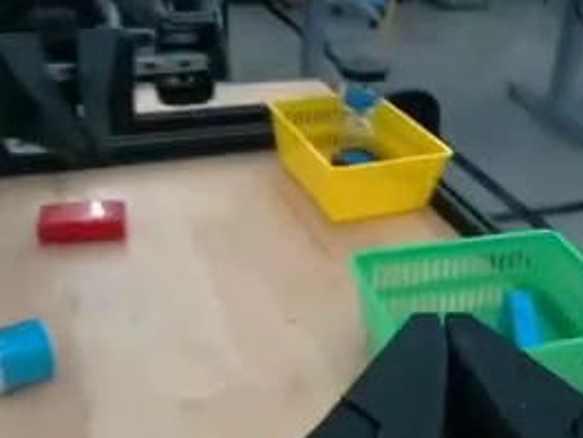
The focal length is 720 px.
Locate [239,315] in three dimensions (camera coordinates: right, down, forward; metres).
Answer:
(-0.033, 0.063, 0.479)

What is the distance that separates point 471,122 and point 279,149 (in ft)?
7.94

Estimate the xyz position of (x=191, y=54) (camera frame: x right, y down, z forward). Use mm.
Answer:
(-58, -98, 434)

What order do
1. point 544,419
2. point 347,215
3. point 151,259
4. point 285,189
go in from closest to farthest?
1. point 544,419
2. point 151,259
3. point 347,215
4. point 285,189

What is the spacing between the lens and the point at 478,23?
168.04 inches

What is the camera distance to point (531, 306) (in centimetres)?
43.4

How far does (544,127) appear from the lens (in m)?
2.95

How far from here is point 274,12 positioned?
155.33 inches

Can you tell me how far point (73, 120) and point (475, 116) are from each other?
9.312 ft

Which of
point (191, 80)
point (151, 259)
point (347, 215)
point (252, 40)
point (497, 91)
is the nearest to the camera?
point (191, 80)

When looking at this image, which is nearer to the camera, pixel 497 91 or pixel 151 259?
pixel 151 259

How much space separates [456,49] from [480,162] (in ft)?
4.79

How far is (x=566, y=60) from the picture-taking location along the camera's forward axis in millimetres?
2908

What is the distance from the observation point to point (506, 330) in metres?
0.44

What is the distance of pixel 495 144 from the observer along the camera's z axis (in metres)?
2.76

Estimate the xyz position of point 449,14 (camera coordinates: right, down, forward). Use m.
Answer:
(1.007, -1.296, 4.464)

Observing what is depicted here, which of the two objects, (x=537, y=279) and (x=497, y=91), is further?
(x=497, y=91)

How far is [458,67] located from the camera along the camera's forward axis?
11.792ft

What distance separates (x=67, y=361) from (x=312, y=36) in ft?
7.77

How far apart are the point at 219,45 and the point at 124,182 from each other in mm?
233

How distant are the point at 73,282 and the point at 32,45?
0.603ft

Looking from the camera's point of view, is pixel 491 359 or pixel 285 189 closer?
pixel 491 359

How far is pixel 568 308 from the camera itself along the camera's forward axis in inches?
17.70
